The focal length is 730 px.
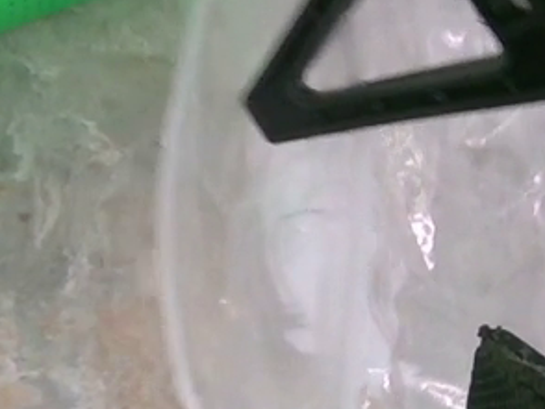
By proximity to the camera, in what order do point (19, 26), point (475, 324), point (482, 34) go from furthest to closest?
point (482, 34) > point (475, 324) > point (19, 26)

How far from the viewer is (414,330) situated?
36.6cm

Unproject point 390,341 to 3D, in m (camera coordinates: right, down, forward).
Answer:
(0.055, 0.064, 0.357)

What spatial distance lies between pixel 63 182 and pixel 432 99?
0.20m

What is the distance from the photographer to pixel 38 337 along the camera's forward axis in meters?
0.29

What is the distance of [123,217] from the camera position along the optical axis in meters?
0.32

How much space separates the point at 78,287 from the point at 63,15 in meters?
0.14

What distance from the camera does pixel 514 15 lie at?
5.60 inches

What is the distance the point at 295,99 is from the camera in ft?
0.58

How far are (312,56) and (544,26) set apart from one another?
0.05 metres

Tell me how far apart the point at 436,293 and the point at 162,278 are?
14.5 cm

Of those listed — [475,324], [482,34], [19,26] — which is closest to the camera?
[19,26]

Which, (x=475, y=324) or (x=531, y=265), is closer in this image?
(x=475, y=324)

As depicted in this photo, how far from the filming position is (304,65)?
0.17m

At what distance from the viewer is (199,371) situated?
0.31 metres

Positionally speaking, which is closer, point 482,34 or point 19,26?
point 19,26

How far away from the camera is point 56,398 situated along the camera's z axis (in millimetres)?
281

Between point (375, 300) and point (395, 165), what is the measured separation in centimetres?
8.1

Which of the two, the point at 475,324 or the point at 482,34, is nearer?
the point at 475,324

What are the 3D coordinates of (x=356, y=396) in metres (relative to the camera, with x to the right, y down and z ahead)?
(0.037, 0.085, 0.338)

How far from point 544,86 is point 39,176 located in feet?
0.74

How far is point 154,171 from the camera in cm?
33.7

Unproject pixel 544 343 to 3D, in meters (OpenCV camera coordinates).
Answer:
(0.141, 0.071, 0.400)
